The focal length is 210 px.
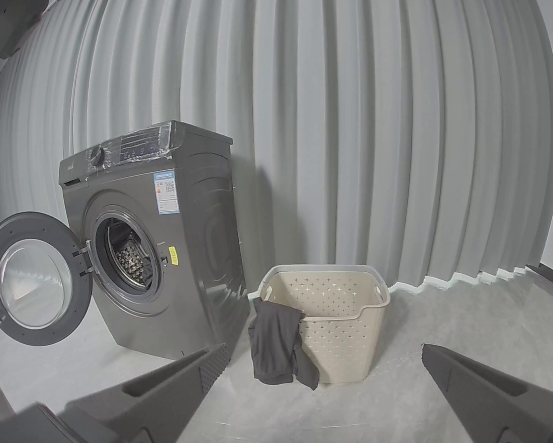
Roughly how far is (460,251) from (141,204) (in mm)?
1607

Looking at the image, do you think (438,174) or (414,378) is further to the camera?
(438,174)

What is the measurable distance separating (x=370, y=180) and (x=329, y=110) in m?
0.402

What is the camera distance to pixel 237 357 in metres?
0.758

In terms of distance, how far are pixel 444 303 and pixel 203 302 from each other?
118.7 centimetres

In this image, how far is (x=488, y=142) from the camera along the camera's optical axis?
76.2 centimetres

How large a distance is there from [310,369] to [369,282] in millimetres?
362

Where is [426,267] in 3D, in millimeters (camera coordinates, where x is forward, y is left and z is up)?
(1027, -892, -270)

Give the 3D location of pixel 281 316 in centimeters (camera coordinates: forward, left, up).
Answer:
(50.5, -0.7, -24.3)

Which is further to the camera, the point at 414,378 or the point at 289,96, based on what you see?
the point at 289,96

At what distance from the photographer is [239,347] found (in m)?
0.816

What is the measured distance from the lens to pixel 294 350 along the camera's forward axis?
523 millimetres

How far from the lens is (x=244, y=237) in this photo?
3.660ft

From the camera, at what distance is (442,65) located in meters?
0.738

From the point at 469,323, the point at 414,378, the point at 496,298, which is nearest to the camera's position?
the point at 414,378

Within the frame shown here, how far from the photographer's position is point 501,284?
33.94 inches

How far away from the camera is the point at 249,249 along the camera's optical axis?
113.8cm

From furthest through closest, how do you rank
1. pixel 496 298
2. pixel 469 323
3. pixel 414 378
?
pixel 496 298 > pixel 469 323 > pixel 414 378

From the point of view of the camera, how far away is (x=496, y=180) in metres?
0.783

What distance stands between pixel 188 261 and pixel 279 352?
1.183 feet

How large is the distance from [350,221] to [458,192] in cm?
65.3

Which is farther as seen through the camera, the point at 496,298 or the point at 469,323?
the point at 496,298

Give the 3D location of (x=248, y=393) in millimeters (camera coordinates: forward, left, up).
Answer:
(589, 124, -584)
